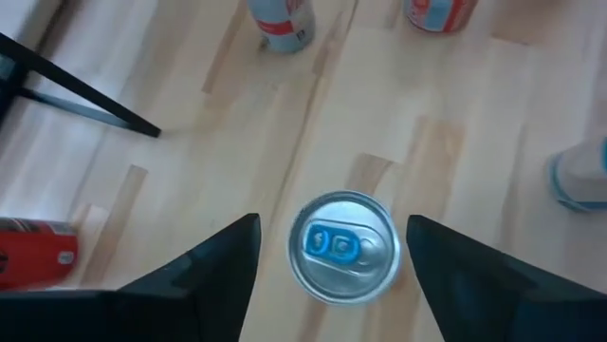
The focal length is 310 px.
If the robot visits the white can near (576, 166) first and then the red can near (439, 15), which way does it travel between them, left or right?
left
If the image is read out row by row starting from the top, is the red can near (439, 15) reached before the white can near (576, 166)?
yes
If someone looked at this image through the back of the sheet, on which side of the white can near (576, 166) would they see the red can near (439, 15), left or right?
right
